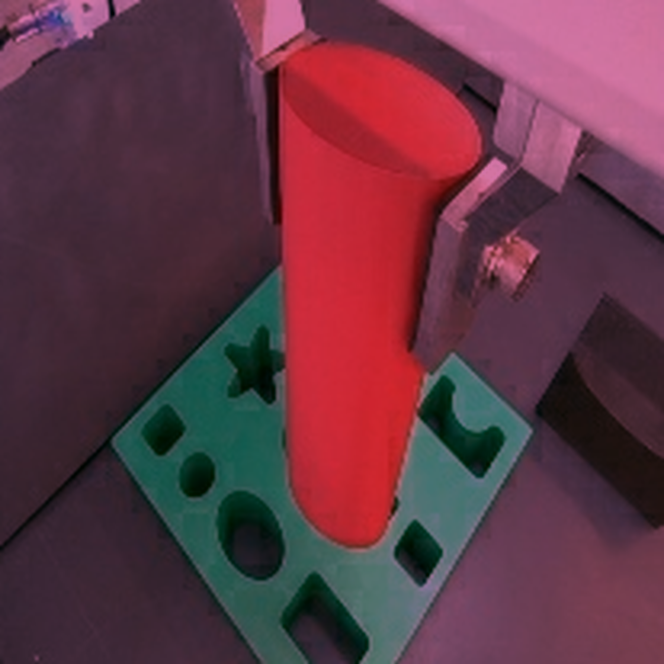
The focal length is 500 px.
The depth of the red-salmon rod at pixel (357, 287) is 14 centimeters.
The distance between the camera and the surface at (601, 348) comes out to 47 centimeters.
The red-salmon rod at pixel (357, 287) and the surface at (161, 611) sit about 31 centimeters from each other.
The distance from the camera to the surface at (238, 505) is 37 centimeters.
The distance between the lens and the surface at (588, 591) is 38 centimeters.
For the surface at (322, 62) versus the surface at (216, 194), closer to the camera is the surface at (322, 62).
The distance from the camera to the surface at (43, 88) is 37 centimeters.
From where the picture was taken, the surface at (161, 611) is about 37 centimeters away.
